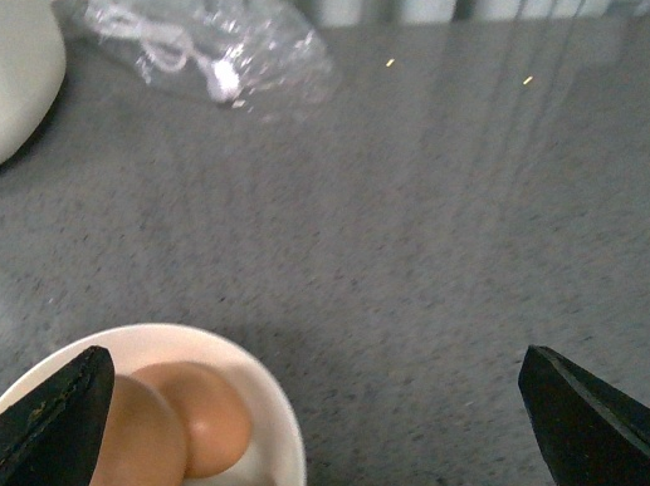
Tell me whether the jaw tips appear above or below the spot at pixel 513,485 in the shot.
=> Above
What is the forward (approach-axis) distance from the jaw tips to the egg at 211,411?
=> 5 cm
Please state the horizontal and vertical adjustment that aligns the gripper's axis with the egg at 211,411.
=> Left: 3 cm / down: 8 cm
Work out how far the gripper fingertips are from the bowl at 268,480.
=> 10 cm
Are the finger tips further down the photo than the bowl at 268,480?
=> No
